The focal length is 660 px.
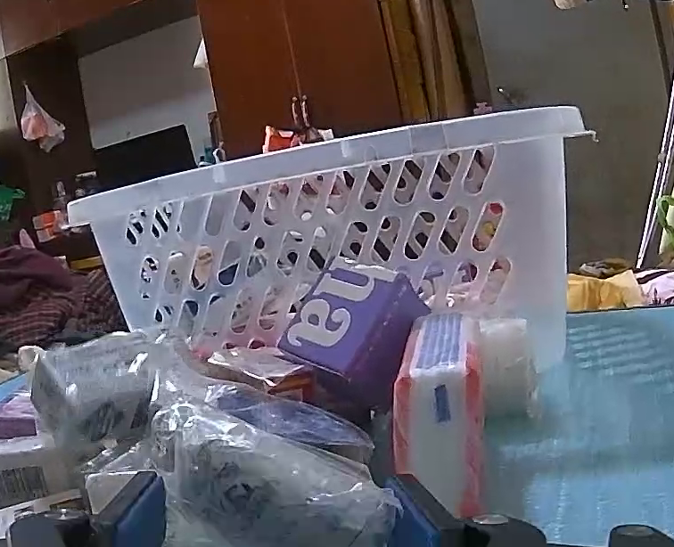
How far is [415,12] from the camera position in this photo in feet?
9.061

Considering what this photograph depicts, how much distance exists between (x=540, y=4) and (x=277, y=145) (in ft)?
4.193

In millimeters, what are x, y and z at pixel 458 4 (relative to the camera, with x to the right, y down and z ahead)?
(553, -1193, 2757)

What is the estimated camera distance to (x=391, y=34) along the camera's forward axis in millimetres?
2545

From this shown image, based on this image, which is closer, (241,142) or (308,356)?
(308,356)

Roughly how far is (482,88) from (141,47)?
1793 millimetres

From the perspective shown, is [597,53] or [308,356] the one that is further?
[597,53]

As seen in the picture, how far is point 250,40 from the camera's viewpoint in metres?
2.664

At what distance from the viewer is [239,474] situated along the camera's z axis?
0.126m

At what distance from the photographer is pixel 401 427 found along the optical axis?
0.657ft

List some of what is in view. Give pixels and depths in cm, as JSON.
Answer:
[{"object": "basket", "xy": [356, 234], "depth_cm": 31.7}, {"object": "orange-edged pack", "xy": [440, 412], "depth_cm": 19.6}, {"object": "purple box", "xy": [356, 332], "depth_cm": 24.9}]

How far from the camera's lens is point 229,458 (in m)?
0.128

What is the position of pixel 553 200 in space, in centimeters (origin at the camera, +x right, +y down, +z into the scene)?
(10.2, -3.5, 30.1)

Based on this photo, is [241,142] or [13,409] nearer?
[13,409]

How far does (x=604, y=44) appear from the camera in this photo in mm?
2528

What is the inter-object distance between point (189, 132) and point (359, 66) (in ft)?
3.769

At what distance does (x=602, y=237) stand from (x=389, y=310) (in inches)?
105.13

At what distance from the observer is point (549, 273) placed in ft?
1.020
